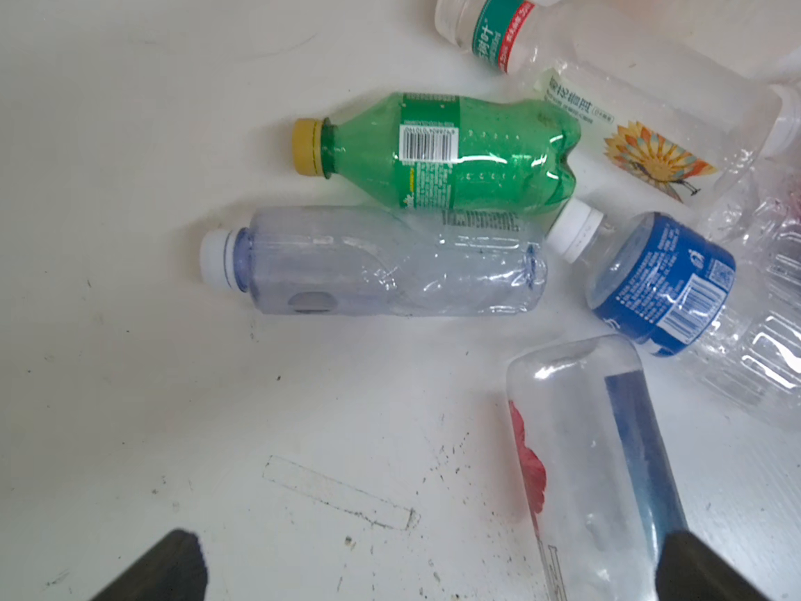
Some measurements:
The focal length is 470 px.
Since the green bottle won't move, the yellow cap @ (306, 141) must go to the right in the image to meet it.
In order to be centred horizontally, the white cap @ (580, 219) would have to be shifted to the left.
